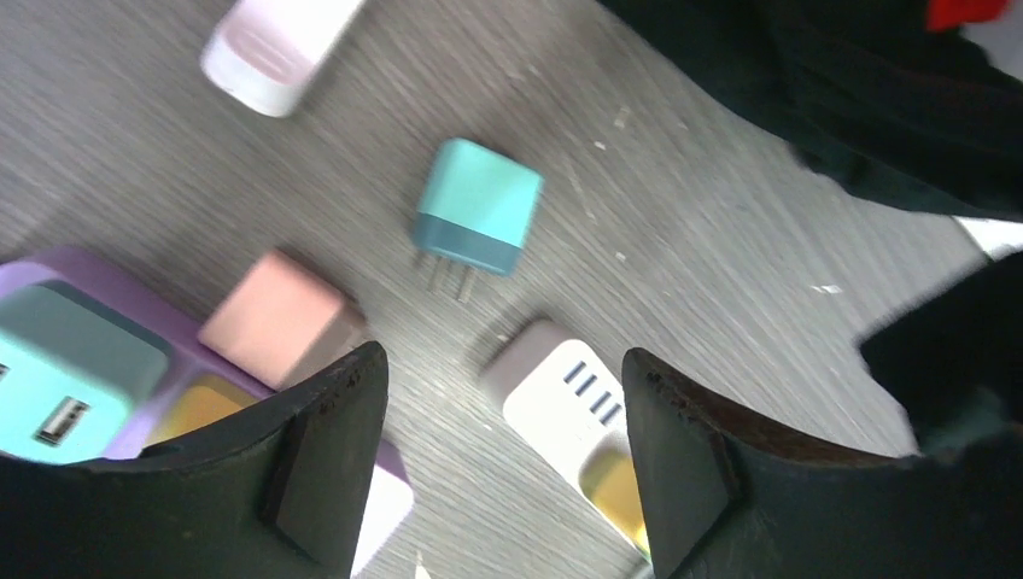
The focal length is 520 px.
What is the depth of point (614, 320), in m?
0.271
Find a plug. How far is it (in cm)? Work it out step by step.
Position in the image: (478, 204)
Endpoints: (419, 204), (524, 242)
Apparent size = sqrt((524 - 419)**2 + (242 - 204)**2) = 112 px
Real size ~ 4.4 cm
Distance from the camera = focal length * real size / apparent size = 520 * 4.4 / 112 = 20.4 cm
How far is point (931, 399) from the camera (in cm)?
12.8
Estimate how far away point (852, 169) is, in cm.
29.7
